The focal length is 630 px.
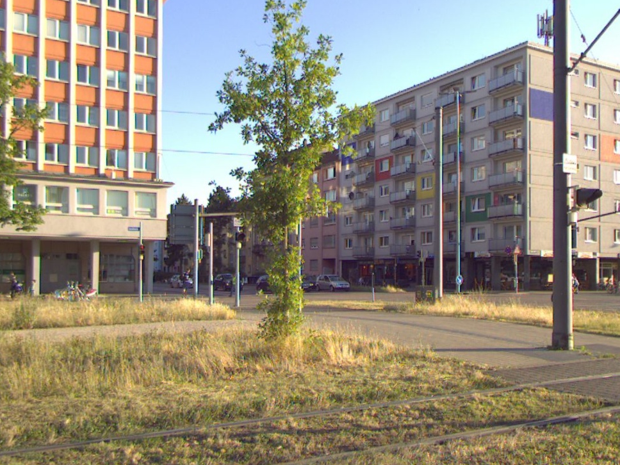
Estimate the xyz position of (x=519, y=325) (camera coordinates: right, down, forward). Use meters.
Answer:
(4.96, 2.12, 14.87)

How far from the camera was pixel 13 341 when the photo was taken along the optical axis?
34.0ft

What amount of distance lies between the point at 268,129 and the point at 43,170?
1484 inches

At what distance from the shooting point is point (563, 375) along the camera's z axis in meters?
8.87

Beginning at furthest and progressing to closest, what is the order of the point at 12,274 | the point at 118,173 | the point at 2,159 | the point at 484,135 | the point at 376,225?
the point at 376,225
the point at 484,135
the point at 118,173
the point at 12,274
the point at 2,159

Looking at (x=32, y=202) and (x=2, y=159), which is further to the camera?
(x=32, y=202)

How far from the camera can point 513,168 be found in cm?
5712

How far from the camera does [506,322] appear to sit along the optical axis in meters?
15.4

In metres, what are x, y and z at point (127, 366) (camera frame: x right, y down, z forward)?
(-2.50, 1.76, 8.55)

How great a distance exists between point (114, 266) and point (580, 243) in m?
42.0

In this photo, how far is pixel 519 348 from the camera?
1117cm

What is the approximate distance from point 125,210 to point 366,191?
36610mm

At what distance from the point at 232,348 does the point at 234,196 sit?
8.17ft

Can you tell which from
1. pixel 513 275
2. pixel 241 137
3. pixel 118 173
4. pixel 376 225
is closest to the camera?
pixel 241 137

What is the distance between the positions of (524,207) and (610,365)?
47643 mm

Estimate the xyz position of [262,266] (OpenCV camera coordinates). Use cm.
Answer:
(-78, 54, 1039)

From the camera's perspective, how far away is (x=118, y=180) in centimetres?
4617

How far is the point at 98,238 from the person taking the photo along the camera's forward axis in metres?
51.8

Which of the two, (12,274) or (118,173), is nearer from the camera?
(12,274)

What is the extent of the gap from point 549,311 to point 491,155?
161ft

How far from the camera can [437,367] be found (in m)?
9.11

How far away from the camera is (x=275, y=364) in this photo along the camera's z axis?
921 centimetres

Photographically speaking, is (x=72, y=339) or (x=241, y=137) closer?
(x=241, y=137)
